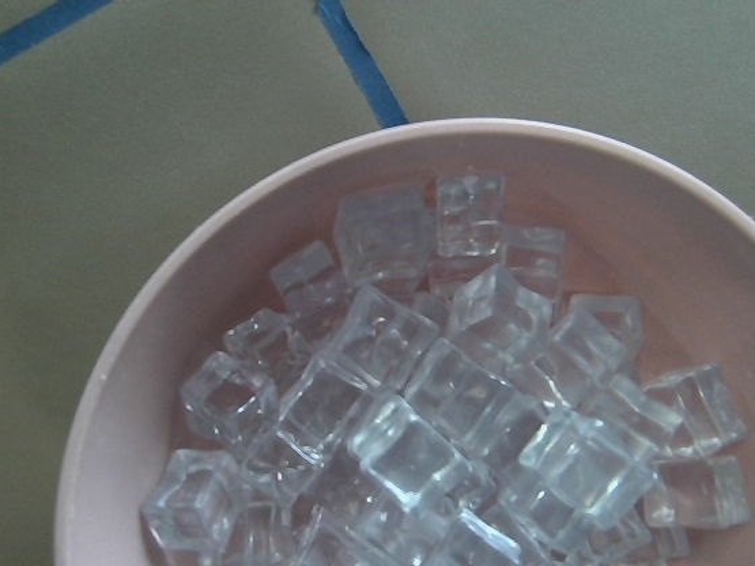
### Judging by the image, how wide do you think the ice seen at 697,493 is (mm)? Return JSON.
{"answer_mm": 20}

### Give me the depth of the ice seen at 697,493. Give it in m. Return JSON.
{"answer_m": 0.194}

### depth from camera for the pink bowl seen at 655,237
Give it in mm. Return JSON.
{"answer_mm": 174}

